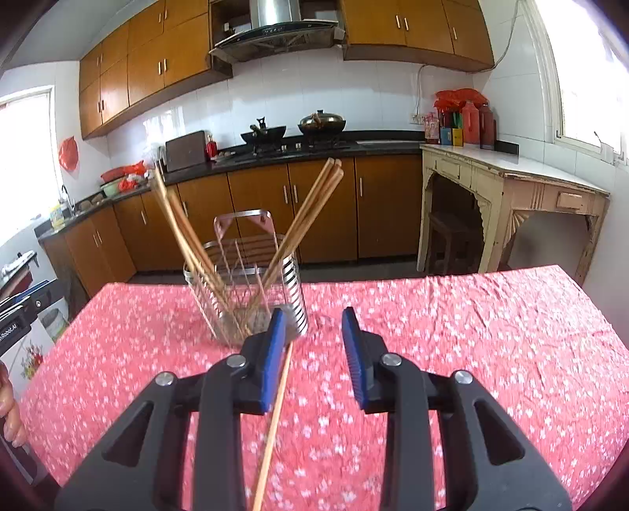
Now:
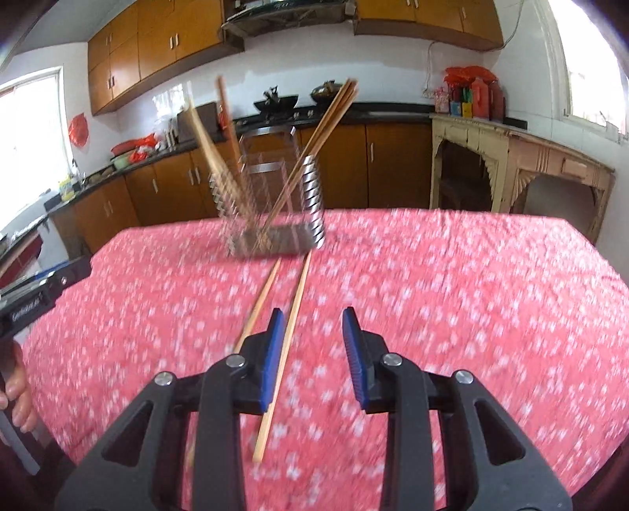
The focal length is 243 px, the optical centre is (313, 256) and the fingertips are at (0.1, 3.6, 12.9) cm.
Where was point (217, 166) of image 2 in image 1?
[191, 256]
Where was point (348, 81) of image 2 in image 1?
[330, 163]
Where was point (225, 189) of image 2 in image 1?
[203, 279]
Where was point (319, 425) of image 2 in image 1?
out of view
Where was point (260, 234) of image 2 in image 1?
[240, 325]
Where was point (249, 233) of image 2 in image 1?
[230, 321]
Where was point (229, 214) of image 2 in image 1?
[208, 304]
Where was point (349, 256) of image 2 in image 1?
[332, 345]
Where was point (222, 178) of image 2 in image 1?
[197, 271]
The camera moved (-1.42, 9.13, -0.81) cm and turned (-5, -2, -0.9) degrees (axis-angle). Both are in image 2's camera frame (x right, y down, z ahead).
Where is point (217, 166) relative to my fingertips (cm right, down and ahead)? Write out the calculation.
Match in image 1: (191, 256)
Lens distortion: too large to triangulate
Depth: about 29.9 cm
Right of the camera: about -13.1 cm
Down from the camera: about -12.4 cm
From the fingertips = (right, down, depth) - fingertips = (-13.1, -12.4, 29.9) - (0.1, 3.6, 12.9) = (-13.2, -16.0, 17.0) cm
Between the fingers? no
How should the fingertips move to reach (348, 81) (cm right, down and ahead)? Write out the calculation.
Match in image 1: (330, 163)
Lens distortion: too large to triangulate
Depth: about 22.7 cm
Right of the camera: about 4.1 cm
Down from the camera: about -20.5 cm
From the fingertips = (right, down, depth) - fingertips = (4.1, -20.5, 22.7) - (0.1, 3.6, 12.9) = (4.0, -24.1, 9.8) cm
Between the fingers? no
